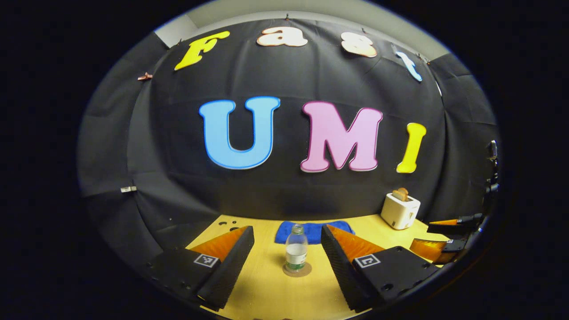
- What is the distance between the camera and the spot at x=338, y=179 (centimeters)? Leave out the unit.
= 55.2
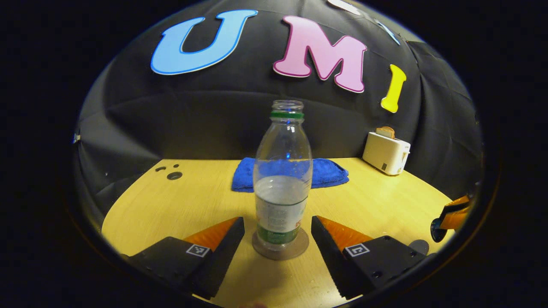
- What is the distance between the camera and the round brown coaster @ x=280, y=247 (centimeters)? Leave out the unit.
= 15.1
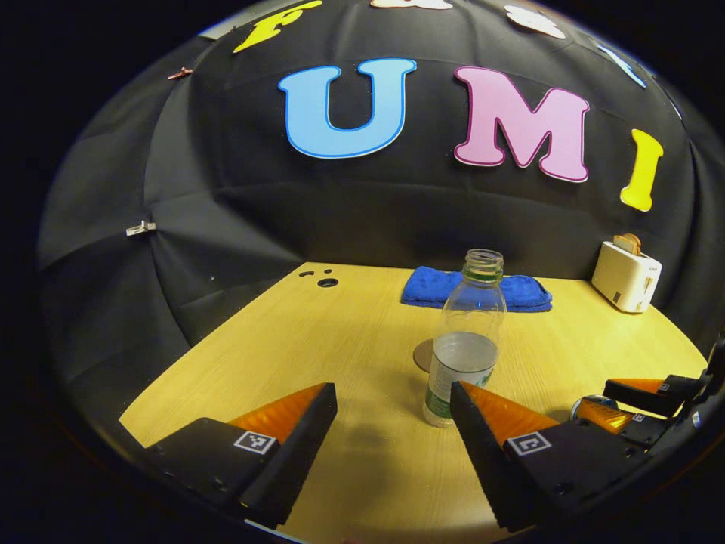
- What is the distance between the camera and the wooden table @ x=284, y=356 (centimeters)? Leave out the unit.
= 34.1
